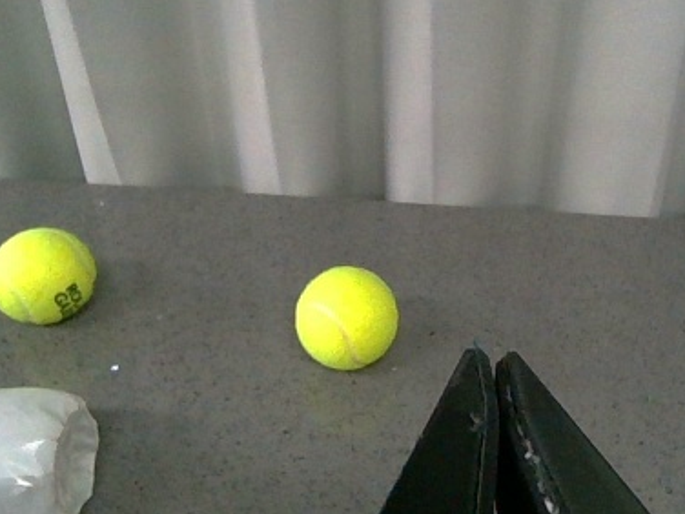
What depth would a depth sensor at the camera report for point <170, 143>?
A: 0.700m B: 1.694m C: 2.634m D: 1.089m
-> A
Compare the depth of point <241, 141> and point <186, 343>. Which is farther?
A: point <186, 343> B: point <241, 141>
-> B
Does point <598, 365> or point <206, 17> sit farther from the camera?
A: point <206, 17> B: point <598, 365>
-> A
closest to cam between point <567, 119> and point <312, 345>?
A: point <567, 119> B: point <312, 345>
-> B
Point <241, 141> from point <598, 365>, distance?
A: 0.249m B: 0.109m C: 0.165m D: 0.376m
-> D
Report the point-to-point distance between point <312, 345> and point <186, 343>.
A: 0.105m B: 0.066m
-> A
